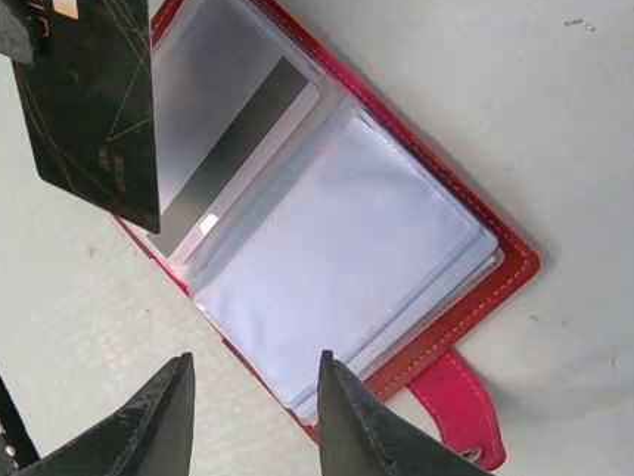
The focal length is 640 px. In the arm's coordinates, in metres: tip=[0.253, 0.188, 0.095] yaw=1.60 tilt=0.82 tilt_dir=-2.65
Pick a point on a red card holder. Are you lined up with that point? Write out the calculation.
Red card holder: at (422, 364)
Spot straight below the gripper: (349, 311)
Offset right in the image ~ 0.024 m
Offset up in the image ~ -0.017 m
Image right, in the arm's axes = (cos(yaw), sin(yaw)) = (cos(1.60), sin(1.60)) = (-0.029, 1.000)
Image up, in the arm's axes = (-sin(yaw), cos(yaw)) = (-1.000, -0.029)
Move = offset right * image right + offset up * image up = 0.024 * (-0.029, 1.000) + (-0.017) * (-1.000, -0.029) = (0.016, 0.024) m
Goal = tip + move = (0.253, 0.188) + (0.016, 0.024) = (0.269, 0.212) m
Length of the move = sqrt(0.016**2 + 0.024**2) = 0.029 m
Lined up (within 0.02 m)? 0.029 >= 0.02, so no
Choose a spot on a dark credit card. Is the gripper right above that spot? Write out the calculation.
Dark credit card: at (83, 87)
Spot straight below the gripper: (349, 311)
Offset right in the image ~ -0.066 m
Offset up in the image ~ 0.071 m
Image right, in the arm's axes = (cos(yaw), sin(yaw)) = (cos(1.60), sin(1.60)) = (-0.029, 1.000)
Image up, in the arm's axes = (-sin(yaw), cos(yaw)) = (-1.000, -0.029)
Move = offset right * image right + offset up * image up = -0.066 * (-0.029, 1.000) + 0.071 * (-1.000, -0.029) = (-0.069, -0.068) m
Goal = tip + move = (0.253, 0.188) + (-0.069, -0.068) = (0.184, 0.120) m
Length of the move = sqrt((-0.069)**2 + (-0.068)**2) = 0.097 m
Lined up (within 0.02 m)? 0.097 >= 0.02, so no
